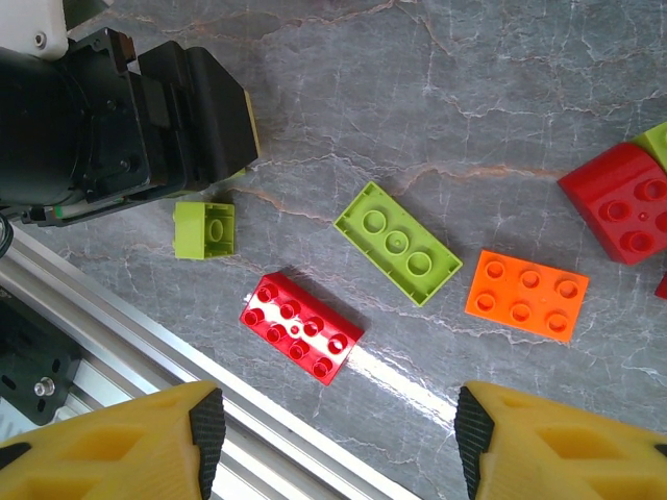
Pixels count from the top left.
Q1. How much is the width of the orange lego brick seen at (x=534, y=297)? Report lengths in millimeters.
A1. About 30 mm.

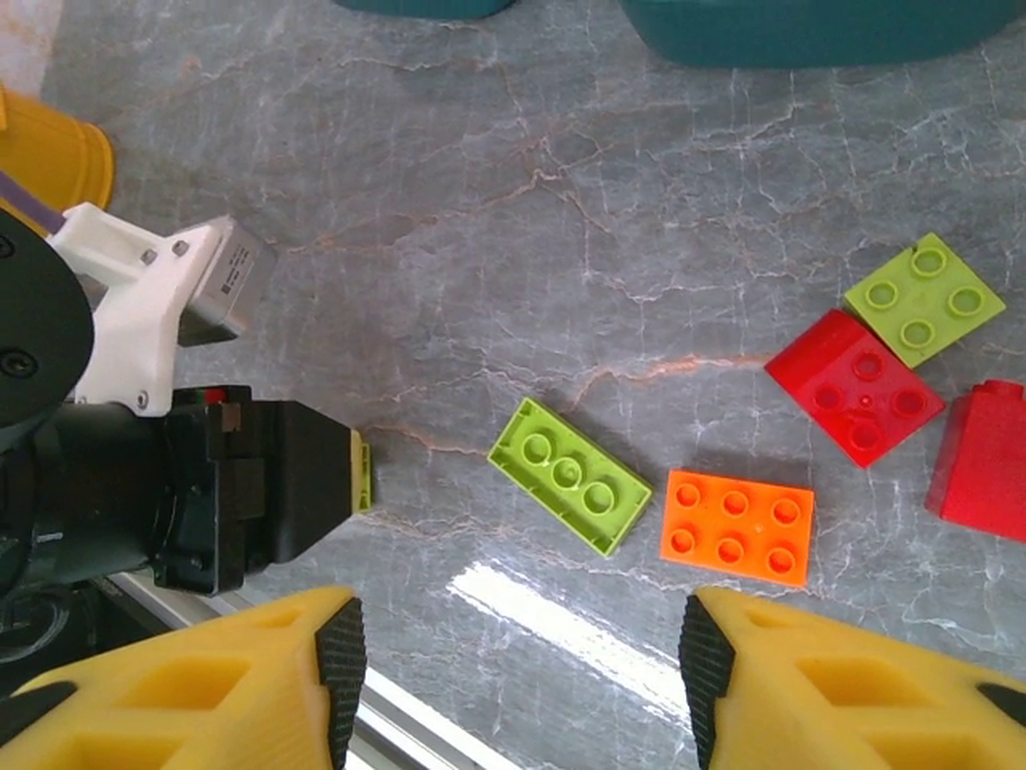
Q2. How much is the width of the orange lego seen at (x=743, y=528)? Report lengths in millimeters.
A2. About 31 mm.

